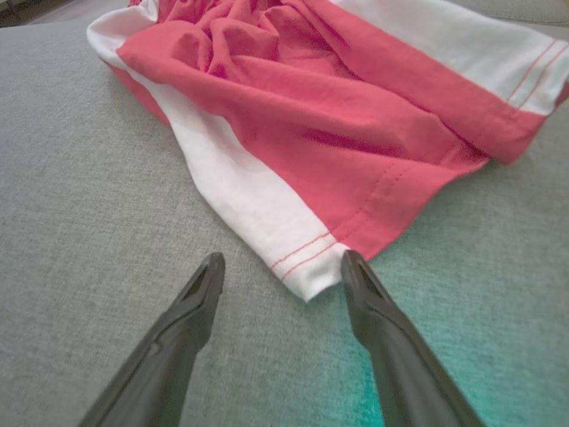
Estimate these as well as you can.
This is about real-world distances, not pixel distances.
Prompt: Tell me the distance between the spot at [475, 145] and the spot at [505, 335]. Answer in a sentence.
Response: The segment joining the spot at [475, 145] and the spot at [505, 335] has a length of 0.077 m.

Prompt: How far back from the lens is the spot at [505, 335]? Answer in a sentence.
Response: The spot at [505, 335] appears at a camera distance of 0.096 m.

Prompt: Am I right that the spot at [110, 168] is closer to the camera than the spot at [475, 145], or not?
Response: No.

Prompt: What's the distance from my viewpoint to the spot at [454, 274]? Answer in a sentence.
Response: Along the camera's viewing axis, the spot at [454, 274] is 0.109 m out.

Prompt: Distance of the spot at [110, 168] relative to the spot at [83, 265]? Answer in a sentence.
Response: As the crow flies, the spot at [83, 265] to the spot at [110, 168] is 0.056 m.

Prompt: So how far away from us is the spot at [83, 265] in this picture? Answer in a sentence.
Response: Along the camera's viewing axis, the spot at [83, 265] is 0.118 m out.

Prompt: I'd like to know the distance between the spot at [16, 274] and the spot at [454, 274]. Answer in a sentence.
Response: The real-world distance between the spot at [16, 274] and the spot at [454, 274] is approximately 0.178 m.

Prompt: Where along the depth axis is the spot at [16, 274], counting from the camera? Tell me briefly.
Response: The depth of the spot at [16, 274] is 0.117 m.

